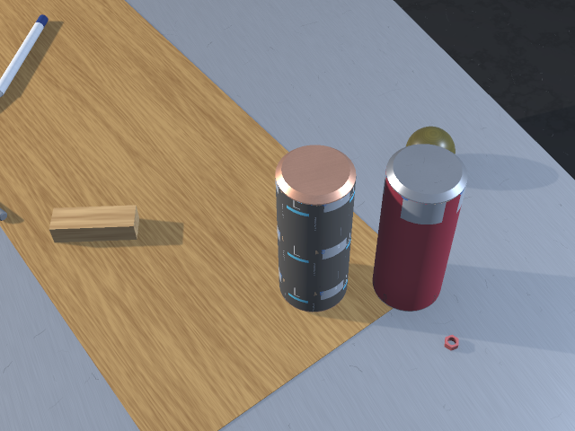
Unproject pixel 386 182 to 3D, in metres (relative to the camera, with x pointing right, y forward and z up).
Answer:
(0.065, 0.510, 0.022)

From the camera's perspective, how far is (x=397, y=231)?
1.720ft

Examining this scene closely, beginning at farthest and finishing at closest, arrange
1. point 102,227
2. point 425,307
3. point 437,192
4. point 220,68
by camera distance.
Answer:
1. point 220,68
2. point 102,227
3. point 425,307
4. point 437,192

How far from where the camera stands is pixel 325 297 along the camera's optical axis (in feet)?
1.892

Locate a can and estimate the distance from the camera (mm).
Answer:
[417, 224], 510 mm

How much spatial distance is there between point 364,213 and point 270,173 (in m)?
0.092

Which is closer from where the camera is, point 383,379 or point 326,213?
point 326,213

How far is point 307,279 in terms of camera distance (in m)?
0.557

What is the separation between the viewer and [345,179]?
0.501 m

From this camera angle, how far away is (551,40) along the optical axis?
213.6 centimetres

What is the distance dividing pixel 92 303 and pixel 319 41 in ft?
1.218

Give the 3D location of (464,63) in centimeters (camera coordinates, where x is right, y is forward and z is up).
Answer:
(47.2, 208.0, 40.7)

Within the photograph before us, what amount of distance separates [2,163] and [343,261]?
339 mm

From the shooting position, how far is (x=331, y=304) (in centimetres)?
58.8

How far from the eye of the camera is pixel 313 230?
51.3cm

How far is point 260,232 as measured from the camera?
64.5 cm

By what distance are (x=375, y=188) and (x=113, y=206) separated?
22.3 cm
